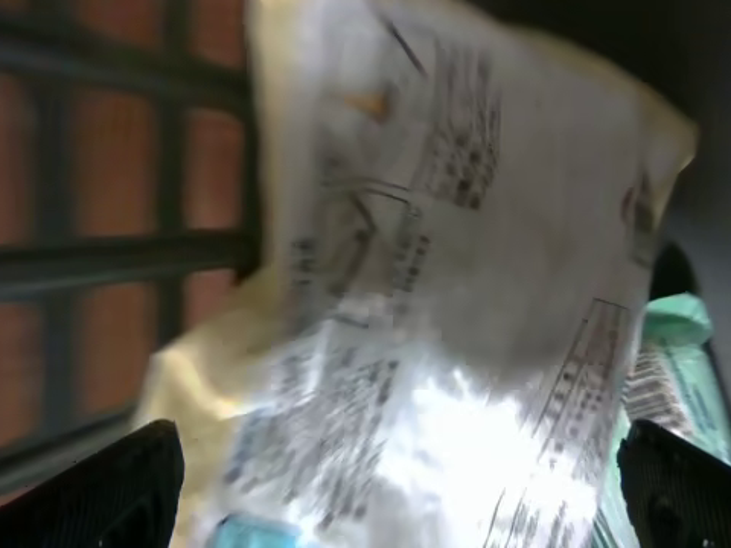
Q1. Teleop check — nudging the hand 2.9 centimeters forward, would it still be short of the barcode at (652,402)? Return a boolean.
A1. True

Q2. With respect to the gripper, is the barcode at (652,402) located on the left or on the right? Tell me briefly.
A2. right

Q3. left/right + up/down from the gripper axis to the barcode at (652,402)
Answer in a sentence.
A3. Shift 8.0 centimeters right and 3.0 centimeters down.

